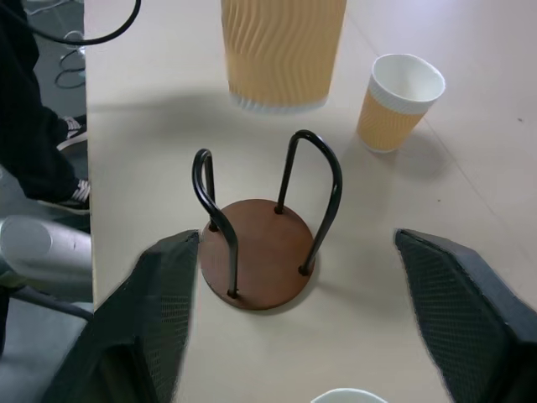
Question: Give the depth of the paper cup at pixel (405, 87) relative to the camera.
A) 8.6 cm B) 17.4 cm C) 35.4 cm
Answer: C)

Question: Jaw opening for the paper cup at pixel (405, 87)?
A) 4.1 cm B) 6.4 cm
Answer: B)

